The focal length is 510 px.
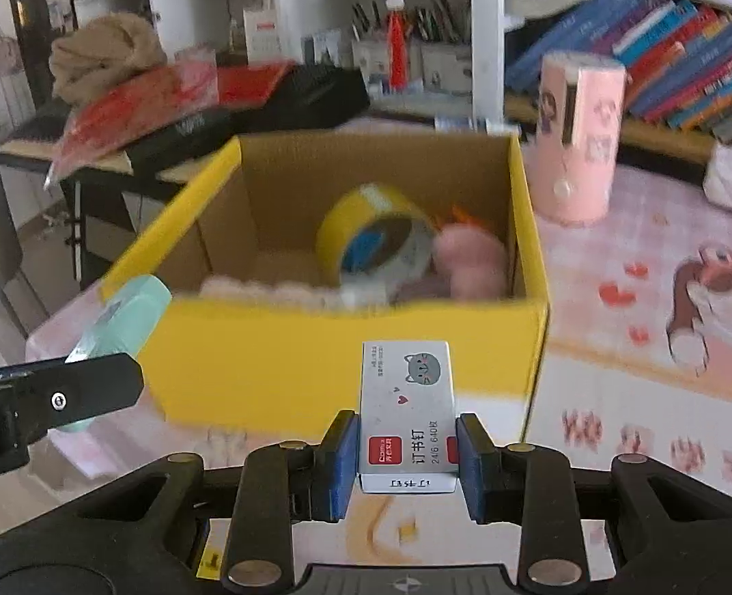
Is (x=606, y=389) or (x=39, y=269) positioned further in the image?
(x=39, y=269)

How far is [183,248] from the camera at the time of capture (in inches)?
13.57

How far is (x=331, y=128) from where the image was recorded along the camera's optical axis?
760 mm

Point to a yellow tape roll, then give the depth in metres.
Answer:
(375, 246), 0.441 metres

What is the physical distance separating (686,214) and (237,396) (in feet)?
1.657

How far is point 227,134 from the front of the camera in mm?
679

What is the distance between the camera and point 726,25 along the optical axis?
47.6cm

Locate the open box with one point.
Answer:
(354, 356)

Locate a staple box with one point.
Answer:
(407, 417)

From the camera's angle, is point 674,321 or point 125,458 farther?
point 674,321

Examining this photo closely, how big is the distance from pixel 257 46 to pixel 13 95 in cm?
188.2

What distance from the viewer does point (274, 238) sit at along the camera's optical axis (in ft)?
1.567

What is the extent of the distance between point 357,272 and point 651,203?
352mm

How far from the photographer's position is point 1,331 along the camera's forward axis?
1.662 metres

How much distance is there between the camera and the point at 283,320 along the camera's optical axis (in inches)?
9.68

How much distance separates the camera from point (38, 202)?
89.41 inches

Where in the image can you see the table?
(730,451)

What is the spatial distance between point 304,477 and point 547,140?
44.6 centimetres

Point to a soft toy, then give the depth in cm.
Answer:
(470, 260), 36.5 cm

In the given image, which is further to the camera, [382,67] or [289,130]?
[382,67]

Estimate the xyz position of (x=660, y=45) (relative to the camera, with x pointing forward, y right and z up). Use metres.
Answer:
(0.546, 0.392, 0.346)

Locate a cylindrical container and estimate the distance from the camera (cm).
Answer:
(580, 137), 42.9 cm

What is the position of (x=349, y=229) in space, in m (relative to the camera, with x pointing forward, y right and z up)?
(0.367, -0.012, 0.049)
